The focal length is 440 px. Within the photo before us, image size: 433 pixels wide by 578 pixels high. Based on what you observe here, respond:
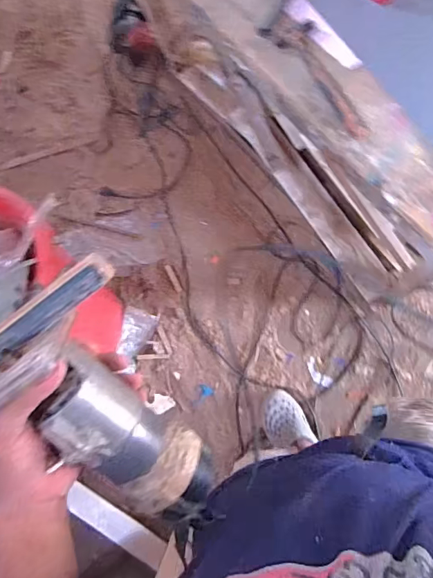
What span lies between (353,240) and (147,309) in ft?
2.43

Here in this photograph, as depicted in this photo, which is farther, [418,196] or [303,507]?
[418,196]

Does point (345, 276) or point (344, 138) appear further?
point (345, 276)

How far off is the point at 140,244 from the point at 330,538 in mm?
1412

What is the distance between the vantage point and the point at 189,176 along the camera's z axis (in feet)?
5.41

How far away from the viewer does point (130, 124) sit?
69.10 inches

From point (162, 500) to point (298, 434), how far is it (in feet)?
3.44

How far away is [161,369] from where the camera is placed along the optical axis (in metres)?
1.56

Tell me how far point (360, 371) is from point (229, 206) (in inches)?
28.54

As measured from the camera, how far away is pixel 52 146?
5.835 feet

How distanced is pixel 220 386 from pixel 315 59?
1.09 m

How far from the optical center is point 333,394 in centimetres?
146.3

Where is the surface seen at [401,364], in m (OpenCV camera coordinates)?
(0.616, 0.248, 1.445)

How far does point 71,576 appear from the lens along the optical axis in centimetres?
40.4

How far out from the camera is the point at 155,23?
4.608ft

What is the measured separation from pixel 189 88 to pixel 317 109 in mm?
1029

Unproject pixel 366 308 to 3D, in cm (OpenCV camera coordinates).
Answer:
(51.1, 6.4, 147.5)

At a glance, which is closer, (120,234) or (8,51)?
(120,234)

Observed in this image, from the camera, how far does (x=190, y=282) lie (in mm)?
1594

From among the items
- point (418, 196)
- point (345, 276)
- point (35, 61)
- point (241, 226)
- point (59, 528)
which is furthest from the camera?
point (35, 61)

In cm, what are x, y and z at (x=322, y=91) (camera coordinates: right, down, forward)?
(18.4, -34.2, 72.4)

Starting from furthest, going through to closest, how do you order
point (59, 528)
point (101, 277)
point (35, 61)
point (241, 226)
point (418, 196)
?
point (35, 61), point (241, 226), point (418, 196), point (59, 528), point (101, 277)

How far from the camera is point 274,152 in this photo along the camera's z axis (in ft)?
4.66
